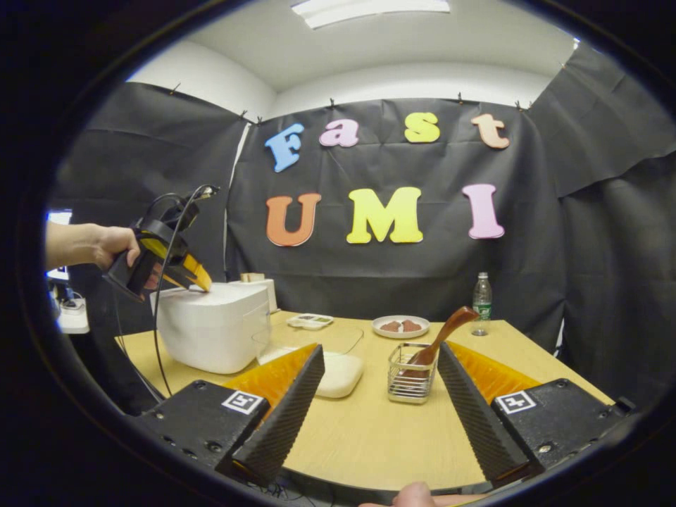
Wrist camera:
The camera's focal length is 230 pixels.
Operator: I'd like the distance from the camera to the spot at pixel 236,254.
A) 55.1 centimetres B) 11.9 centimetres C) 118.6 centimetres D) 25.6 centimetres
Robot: C
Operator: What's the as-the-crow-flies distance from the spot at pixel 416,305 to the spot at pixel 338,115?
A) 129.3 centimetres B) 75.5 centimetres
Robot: A
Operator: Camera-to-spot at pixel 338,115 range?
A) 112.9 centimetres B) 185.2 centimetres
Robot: A
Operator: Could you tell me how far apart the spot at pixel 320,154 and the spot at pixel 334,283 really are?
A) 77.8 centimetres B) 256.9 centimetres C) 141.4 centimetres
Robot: A
